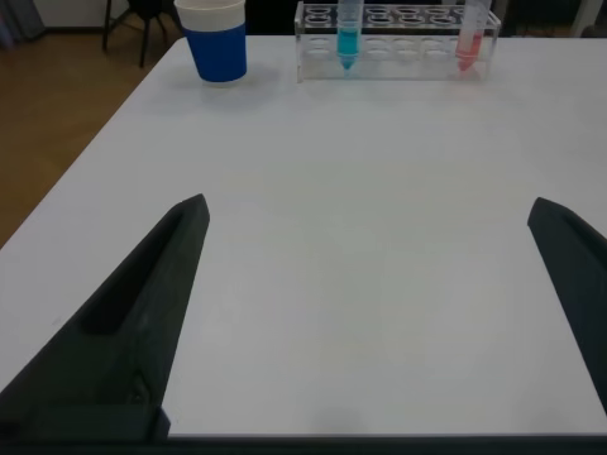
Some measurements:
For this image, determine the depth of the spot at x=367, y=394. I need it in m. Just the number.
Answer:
0.218
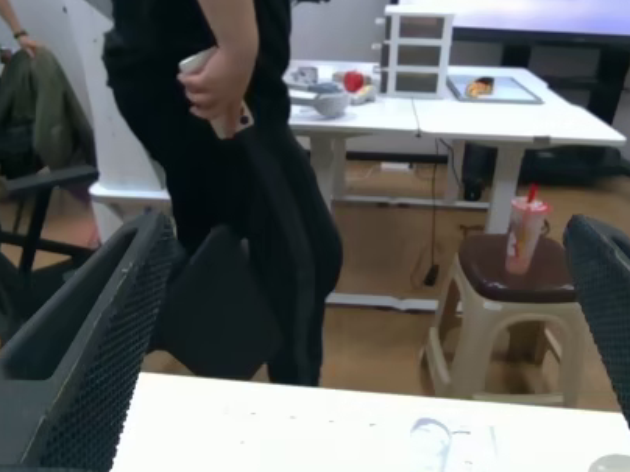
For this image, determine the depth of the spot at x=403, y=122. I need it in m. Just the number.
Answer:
1.536
